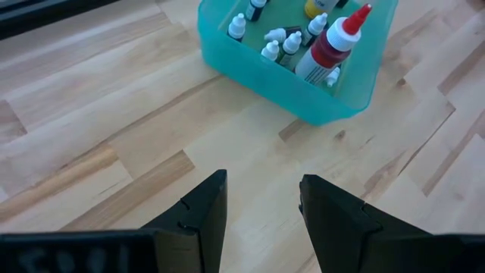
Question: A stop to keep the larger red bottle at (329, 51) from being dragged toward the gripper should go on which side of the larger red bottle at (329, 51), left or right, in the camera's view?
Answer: left

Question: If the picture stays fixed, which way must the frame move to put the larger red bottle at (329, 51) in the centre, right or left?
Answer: right

